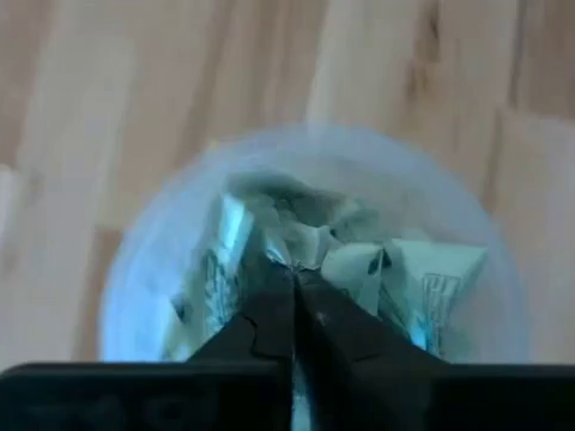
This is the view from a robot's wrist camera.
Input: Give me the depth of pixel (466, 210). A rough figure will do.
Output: Approx. 21 centimeters
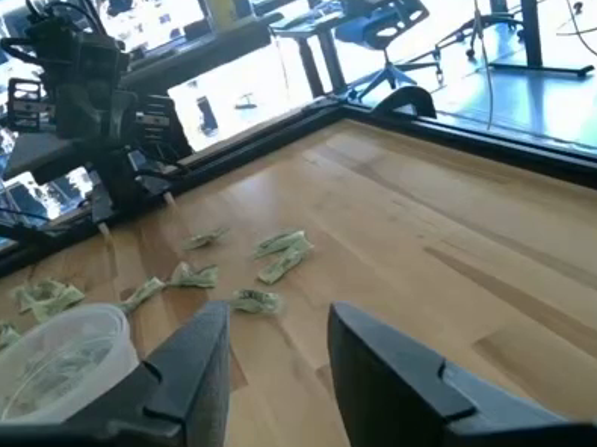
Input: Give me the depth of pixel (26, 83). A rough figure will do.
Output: Approx. 50 centimeters
